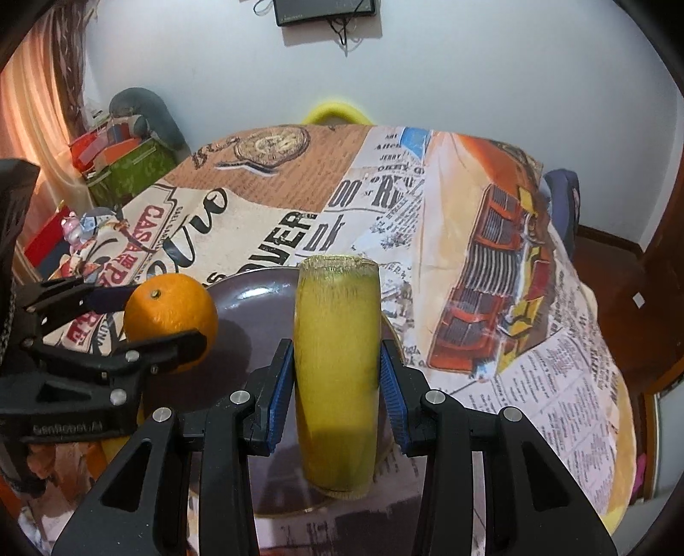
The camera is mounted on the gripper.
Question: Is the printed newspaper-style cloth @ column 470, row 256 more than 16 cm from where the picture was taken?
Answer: Yep

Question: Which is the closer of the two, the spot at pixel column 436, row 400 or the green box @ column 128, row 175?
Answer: spot at pixel column 436, row 400

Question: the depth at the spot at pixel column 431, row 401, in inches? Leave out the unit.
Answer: 2.8

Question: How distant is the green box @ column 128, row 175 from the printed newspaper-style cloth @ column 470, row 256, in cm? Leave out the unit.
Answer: 150.9

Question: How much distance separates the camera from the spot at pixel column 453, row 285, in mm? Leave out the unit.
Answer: 210

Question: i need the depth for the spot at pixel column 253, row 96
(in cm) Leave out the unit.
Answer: 97.8

